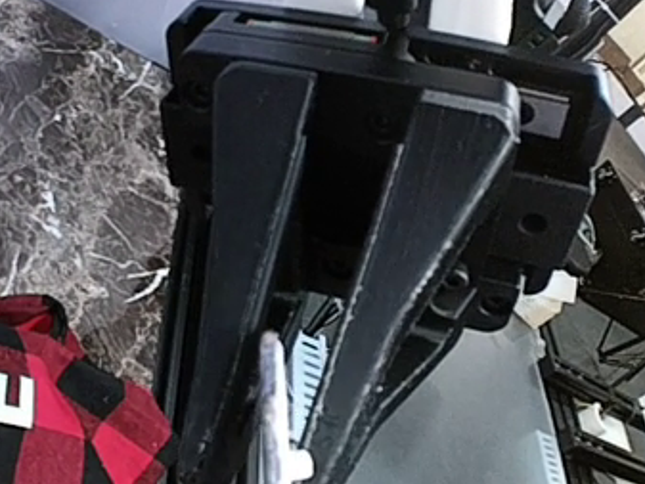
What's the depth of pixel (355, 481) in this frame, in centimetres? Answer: 51.0 cm
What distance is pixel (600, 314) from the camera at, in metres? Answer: 3.594 m
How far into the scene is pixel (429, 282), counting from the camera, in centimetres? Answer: 11.3 cm
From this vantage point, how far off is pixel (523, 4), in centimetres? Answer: 23.4 cm
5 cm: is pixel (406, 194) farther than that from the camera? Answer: yes
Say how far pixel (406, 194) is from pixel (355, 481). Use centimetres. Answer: 44.4 cm
